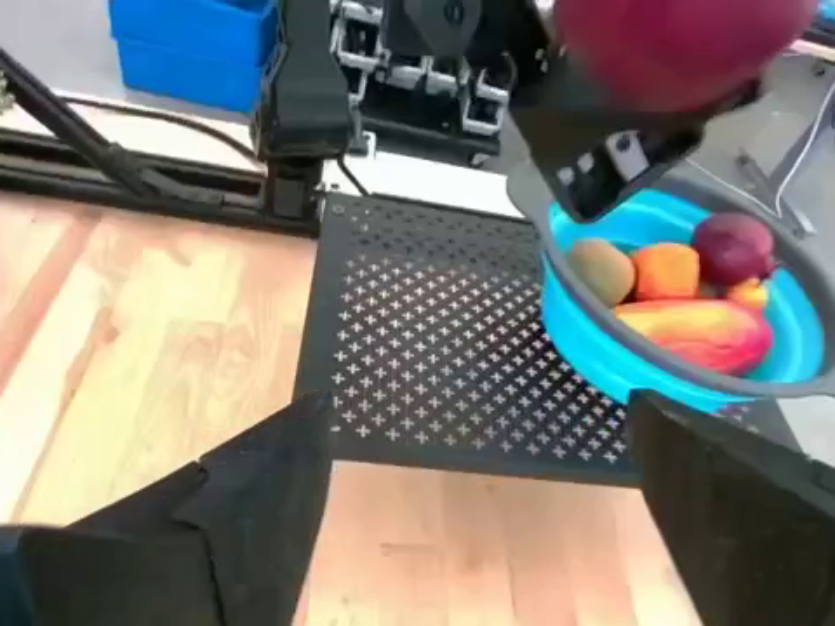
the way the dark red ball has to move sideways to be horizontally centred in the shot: left.
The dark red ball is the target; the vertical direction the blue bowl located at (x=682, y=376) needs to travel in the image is up.
